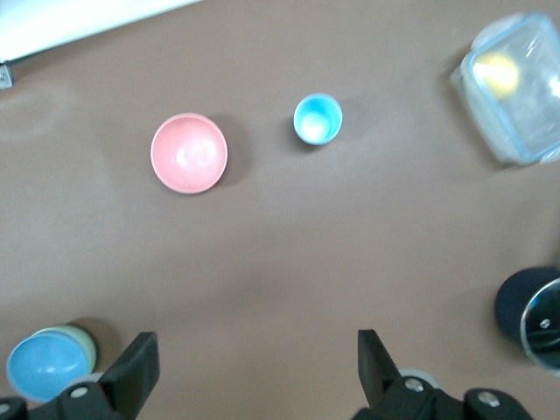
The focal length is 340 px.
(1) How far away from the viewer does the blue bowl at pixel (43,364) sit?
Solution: 64.9 centimetres
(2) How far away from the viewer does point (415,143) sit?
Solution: 61.6 centimetres
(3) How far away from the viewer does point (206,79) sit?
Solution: 62.5 centimetres
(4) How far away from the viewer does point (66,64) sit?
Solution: 63.6 centimetres
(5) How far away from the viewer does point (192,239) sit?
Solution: 65.4 centimetres
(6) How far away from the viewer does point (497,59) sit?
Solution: 55.6 centimetres
